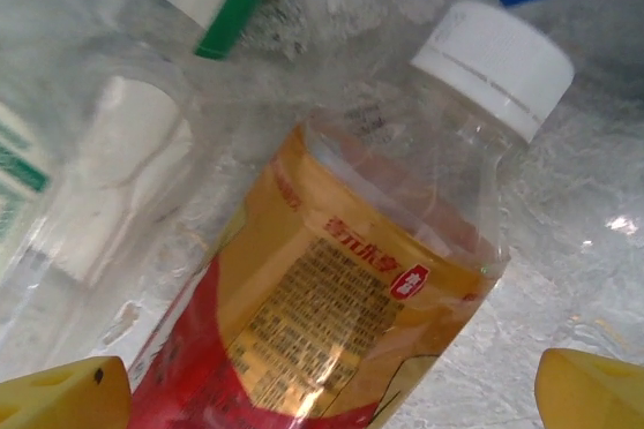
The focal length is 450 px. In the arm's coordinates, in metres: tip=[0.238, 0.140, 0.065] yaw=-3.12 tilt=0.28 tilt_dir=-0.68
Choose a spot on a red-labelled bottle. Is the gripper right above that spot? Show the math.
Red-labelled bottle: pixel (338, 273)
Spot straight below the gripper: (333, 375)
Error right in the image ≈ 0.003 m
Error up in the image ≈ 0.025 m
Image right, in the arm's axes = (cos(yaw), sin(yaw)) = (cos(-3.12), sin(-3.12)) = (-1.000, -0.022)
Image up, in the arm's axes = (-sin(yaw), cos(yaw)) = (0.022, -1.000)
Move = error right × image right + error up × image up = 0.003 × (-1.000, -0.022) + 0.025 × (0.022, -1.000) = (-0.002, -0.025) m
Target = tip + move = (0.238, 0.140) + (-0.002, -0.025) = (0.236, 0.115) m
Length of the move = √((-0.002)² + (-0.025)²) = 0.025 m
Lined up (within 0.02 m)? 0.025 ≥ 0.02, so no
